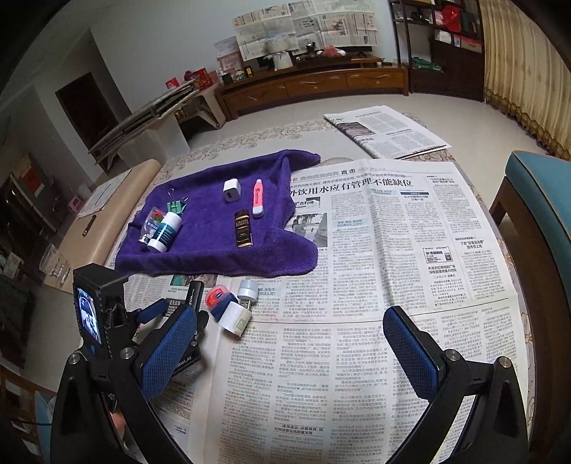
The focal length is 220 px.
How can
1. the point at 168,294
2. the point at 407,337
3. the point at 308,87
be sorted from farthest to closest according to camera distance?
1. the point at 308,87
2. the point at 168,294
3. the point at 407,337

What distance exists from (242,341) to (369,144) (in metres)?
0.393

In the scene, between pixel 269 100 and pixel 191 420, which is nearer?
pixel 191 420

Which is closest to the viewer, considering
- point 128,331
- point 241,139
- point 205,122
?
point 128,331

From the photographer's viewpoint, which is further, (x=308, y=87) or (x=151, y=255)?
(x=308, y=87)

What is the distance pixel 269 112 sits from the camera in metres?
1.785

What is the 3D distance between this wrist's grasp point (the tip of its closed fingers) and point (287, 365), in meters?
0.113

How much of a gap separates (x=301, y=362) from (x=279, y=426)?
75 mm

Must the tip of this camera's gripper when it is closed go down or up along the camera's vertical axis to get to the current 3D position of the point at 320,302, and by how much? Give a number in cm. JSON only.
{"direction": "down", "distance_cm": 2.8}

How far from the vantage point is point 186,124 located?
199.3cm

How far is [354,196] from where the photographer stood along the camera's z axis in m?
0.310

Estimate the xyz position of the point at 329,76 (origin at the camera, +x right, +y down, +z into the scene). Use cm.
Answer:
(35.3, -148.3, 152.1)

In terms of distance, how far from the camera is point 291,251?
0.261 metres

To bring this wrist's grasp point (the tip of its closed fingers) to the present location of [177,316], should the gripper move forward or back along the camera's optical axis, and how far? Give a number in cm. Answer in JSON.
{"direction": "back", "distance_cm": 3.8}

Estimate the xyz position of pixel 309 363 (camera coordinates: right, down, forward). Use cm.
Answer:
(2.0, 11.9, 19.7)

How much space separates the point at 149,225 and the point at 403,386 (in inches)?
17.97

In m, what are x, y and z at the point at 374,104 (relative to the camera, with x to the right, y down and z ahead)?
(0.712, -1.162, 1.467)

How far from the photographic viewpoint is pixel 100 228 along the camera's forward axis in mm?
421

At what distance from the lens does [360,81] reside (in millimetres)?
1506

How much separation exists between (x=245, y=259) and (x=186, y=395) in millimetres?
188

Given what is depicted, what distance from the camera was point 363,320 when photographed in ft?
0.687

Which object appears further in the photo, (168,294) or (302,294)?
(168,294)

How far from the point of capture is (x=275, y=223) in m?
0.269

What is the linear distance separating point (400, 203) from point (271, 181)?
21.7 centimetres

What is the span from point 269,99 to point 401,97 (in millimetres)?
1242

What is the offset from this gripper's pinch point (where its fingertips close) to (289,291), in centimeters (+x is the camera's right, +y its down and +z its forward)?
(-0.1, 1.8, 12.2)

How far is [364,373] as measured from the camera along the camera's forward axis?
6.94 inches
